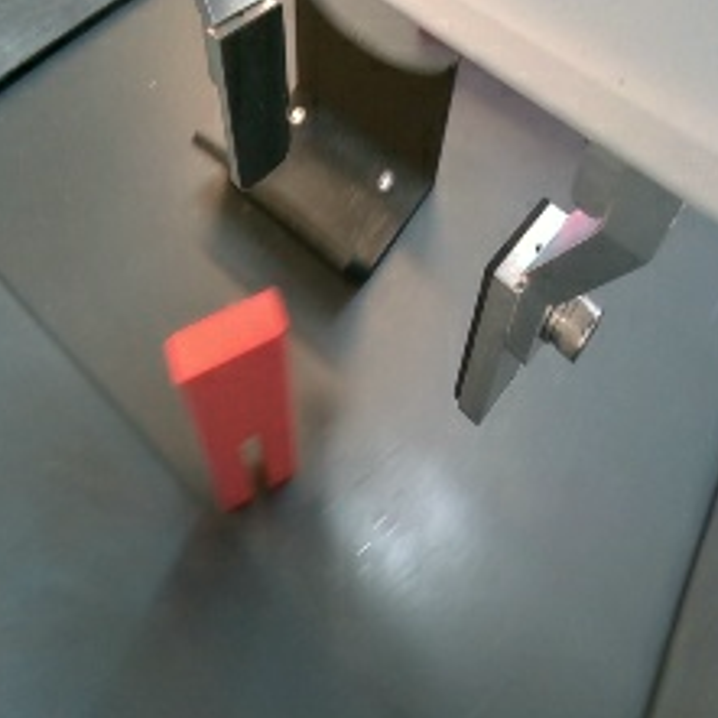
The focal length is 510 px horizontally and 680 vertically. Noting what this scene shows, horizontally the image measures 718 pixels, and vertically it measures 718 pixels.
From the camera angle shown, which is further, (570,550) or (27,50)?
(27,50)

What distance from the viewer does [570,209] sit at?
0.352 metres

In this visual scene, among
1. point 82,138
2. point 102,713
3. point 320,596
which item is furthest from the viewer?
point 82,138

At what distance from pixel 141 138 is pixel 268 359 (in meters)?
0.240

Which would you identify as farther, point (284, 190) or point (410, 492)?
point (284, 190)

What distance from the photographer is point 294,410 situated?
0.279 metres

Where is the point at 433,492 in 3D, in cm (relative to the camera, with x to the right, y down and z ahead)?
(3.9, 5.2, 26.6)

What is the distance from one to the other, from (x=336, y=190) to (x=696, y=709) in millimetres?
277

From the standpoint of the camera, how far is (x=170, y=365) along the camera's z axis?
0.284 meters

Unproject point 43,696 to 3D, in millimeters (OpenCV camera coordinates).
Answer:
(-96, 78, 149)

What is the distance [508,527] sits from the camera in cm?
26.1

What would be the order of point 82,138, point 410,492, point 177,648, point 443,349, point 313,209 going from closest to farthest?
point 177,648
point 410,492
point 443,349
point 313,209
point 82,138

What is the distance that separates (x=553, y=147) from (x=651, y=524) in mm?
210

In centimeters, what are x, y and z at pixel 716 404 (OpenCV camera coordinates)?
(20.5, 2.0, 29.8)

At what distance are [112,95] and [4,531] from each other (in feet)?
0.914

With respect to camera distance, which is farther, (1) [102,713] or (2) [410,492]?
(2) [410,492]

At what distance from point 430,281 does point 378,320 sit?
0.041 meters

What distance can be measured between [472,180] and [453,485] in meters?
0.171

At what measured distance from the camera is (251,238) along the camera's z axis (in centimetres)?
32.4

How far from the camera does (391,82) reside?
0.319 m

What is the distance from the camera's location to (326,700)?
0.674 ft

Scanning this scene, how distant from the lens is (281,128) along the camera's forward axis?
0.163m

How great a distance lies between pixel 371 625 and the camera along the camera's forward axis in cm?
23.8
